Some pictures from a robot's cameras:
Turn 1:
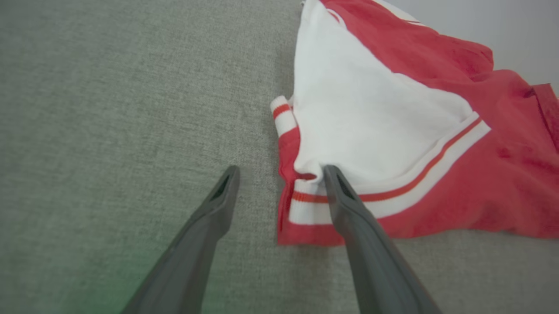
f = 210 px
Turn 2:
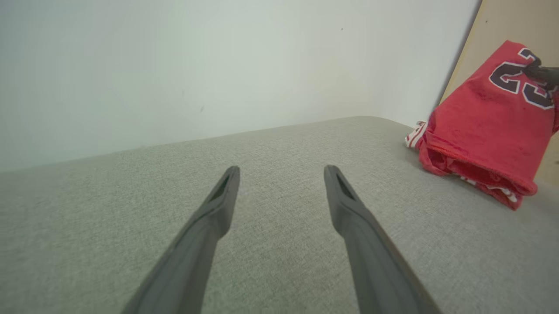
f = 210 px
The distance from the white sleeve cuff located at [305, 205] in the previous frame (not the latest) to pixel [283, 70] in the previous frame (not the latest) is 86 mm.
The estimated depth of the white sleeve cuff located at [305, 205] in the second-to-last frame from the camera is 95 mm.
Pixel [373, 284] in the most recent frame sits 60 mm from the camera.
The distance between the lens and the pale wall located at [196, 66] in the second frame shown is 308 mm.
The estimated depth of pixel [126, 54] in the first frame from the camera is 106 mm.
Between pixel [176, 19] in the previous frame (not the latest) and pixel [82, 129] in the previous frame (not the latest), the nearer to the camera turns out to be pixel [82, 129] in the previous frame (not the latest).
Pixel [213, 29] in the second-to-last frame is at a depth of 134 mm.
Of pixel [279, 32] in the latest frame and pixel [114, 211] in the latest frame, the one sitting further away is pixel [279, 32] in the latest frame.
